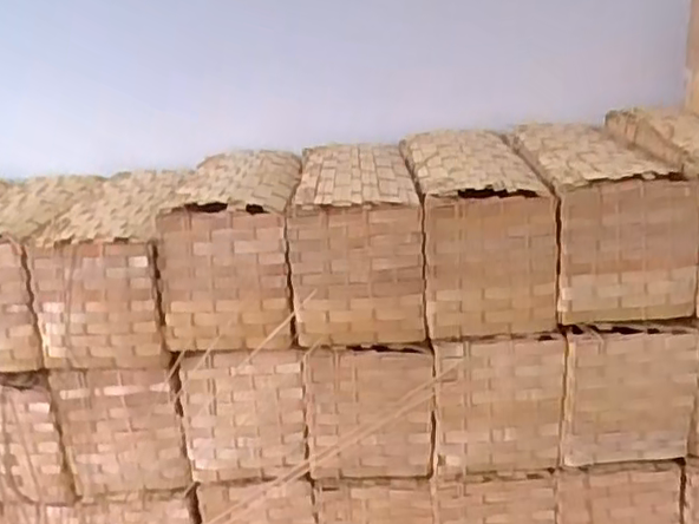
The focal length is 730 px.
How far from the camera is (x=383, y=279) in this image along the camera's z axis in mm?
996

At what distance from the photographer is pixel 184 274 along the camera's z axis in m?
1.028

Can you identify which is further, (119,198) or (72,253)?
(119,198)

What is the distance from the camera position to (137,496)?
112.6cm

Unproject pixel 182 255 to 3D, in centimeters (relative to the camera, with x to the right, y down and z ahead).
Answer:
(-23.8, -0.9, 102.0)

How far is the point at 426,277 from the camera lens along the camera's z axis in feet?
3.258

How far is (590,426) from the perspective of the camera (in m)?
1.051

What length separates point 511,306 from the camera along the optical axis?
1.001 m

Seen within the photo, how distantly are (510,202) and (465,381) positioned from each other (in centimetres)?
26.6

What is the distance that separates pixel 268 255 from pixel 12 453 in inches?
20.52

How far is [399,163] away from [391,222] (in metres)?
0.199

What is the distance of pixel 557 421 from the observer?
1.053m

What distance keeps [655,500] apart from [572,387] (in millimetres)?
229

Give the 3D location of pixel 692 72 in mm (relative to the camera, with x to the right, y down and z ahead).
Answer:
(519, -287, 1132)

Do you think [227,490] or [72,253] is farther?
[227,490]

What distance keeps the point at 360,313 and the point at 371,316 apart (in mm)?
16

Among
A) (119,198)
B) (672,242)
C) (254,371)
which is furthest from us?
(119,198)

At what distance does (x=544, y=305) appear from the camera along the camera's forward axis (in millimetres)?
1002

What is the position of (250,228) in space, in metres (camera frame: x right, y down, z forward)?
(-0.137, -0.047, 1.004)

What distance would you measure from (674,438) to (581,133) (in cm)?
48.9

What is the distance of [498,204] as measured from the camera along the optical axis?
0.966m

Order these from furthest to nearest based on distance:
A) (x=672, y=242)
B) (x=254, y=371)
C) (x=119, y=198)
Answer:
(x=119, y=198)
(x=254, y=371)
(x=672, y=242)

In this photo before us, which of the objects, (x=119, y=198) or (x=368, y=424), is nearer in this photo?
(x=368, y=424)
